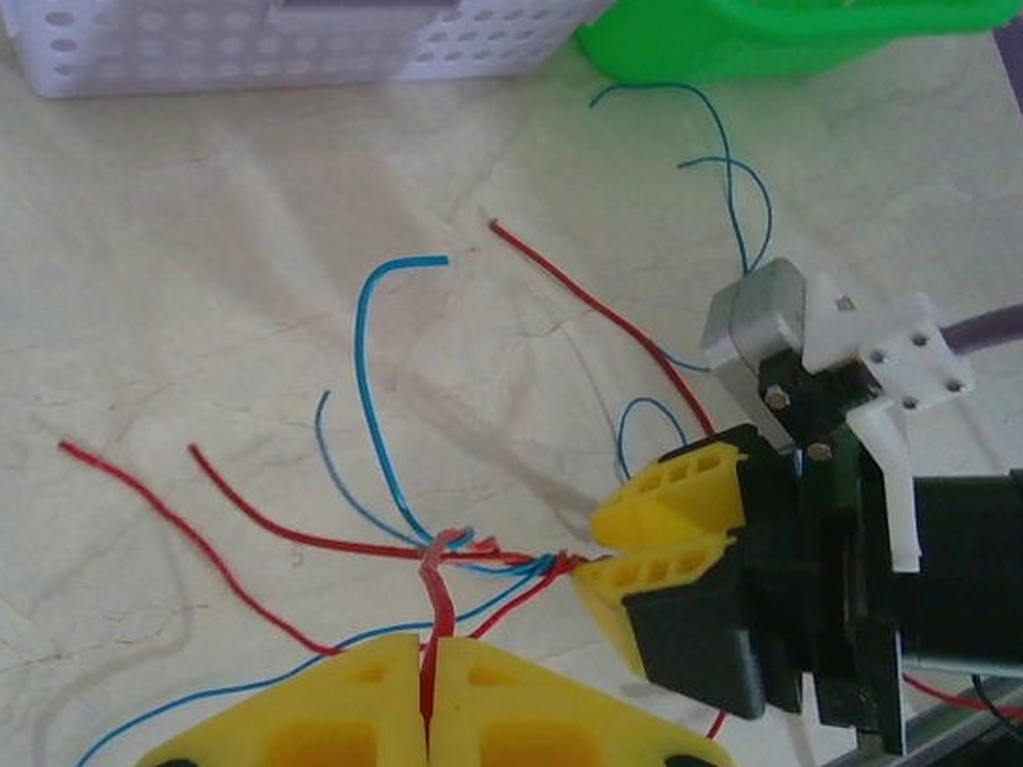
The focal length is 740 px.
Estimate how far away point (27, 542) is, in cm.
25.5
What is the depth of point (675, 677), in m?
0.23
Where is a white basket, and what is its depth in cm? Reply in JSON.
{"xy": [105, 21], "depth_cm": 24.6}
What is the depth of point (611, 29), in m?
0.35
